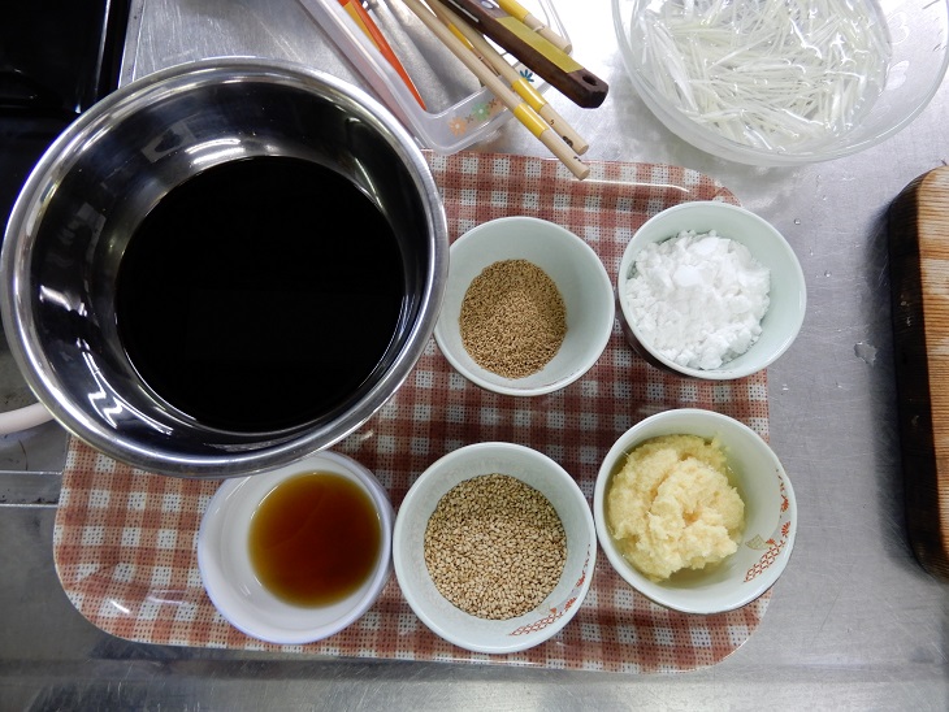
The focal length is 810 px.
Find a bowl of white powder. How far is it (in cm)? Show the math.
Location: (710, 291)
Endpoints: (620, 267), (802, 317)
Size in the image = sqrt((802 - 620)^2 + (317 - 267)^2) = 189 px
Real size: about 10.1 cm
Depth = focal length * real size / size in the image = 810 * 10.1 / 189 = 43.3 cm
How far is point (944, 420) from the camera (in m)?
0.46
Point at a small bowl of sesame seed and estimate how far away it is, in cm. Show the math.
Location: (494, 548)
Endpoints: (489, 442), (502, 652)
Size in the image = sqrt((502 - 489)^2 + (652 - 442)^2) = 210 px
Real size: about 10.9 cm
Depth = focal length * real size / size in the image = 810 * 10.9 / 210 = 42.0 cm
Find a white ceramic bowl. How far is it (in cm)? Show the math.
Location: (458, 617)
Endpoints: (494, 443), (494, 651)
Size in the image = 651 - 443 = 208 px
Real size: about 10.4 cm
Depth = focal length * real size / size in the image = 810 * 10.4 / 208 = 40.5 cm
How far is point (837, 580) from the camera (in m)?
0.47
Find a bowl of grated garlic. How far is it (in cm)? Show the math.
Location: (694, 509)
Endpoints: (624, 434), (767, 590)
Size in the image = sqrt((767 - 624)^2 + (590 - 434)^2) = 212 px
Real size: about 10.6 cm
Depth = focal length * real size / size in the image = 810 * 10.6 / 212 = 40.5 cm
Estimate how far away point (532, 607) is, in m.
0.41
